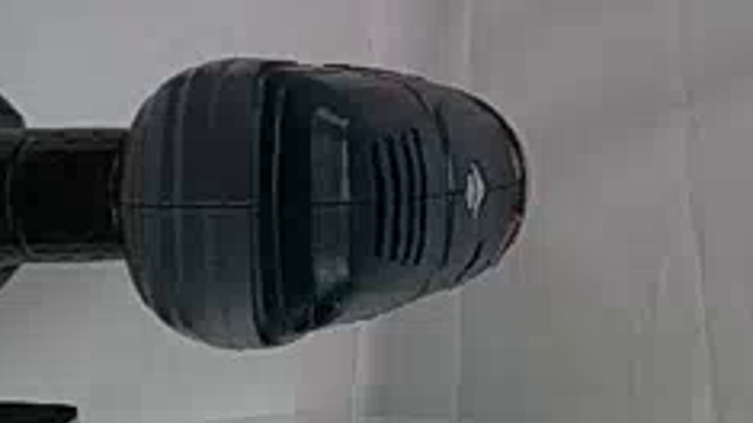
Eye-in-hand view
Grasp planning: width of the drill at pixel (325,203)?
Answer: 1.5 inches
